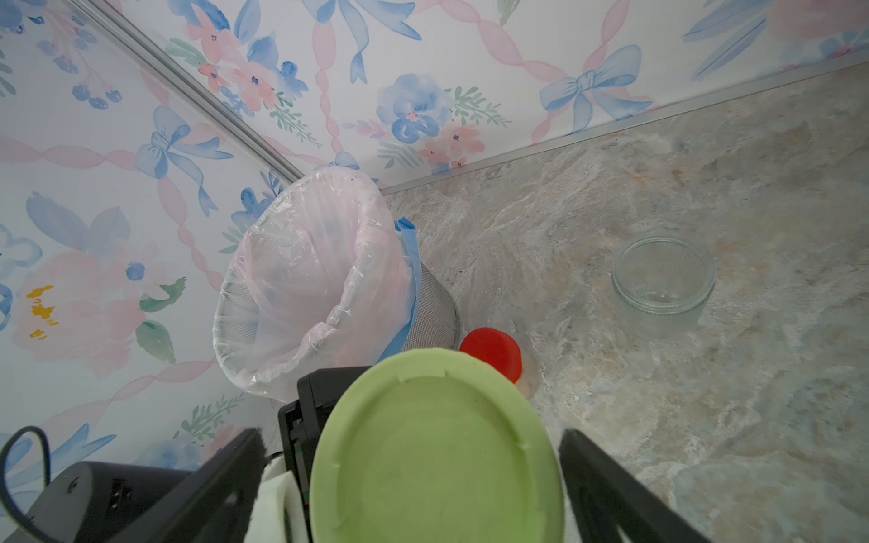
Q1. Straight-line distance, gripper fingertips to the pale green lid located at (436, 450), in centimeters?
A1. roughly 0.8 centimeters

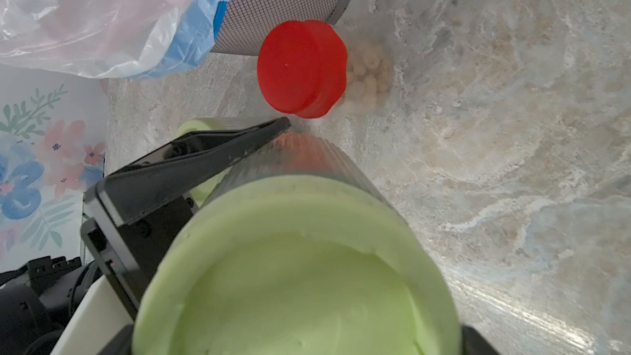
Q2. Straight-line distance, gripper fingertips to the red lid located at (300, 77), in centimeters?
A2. roughly 20.0 centimeters

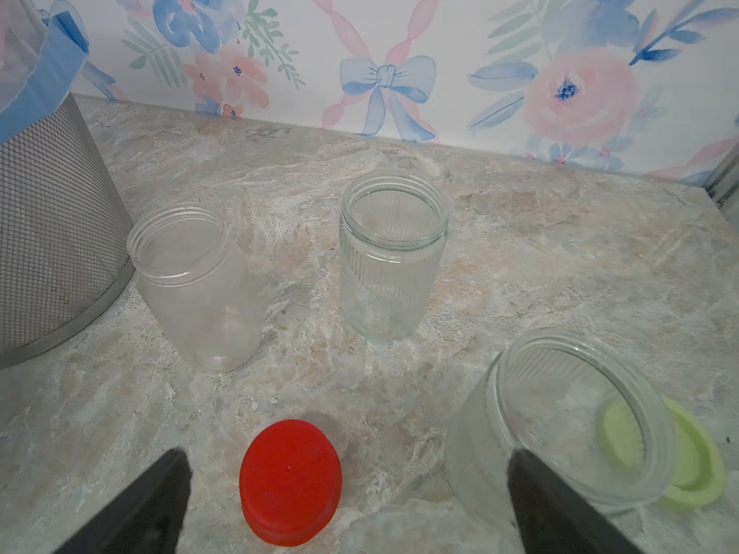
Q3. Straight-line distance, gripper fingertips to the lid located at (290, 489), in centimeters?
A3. roughly 16.7 centimeters

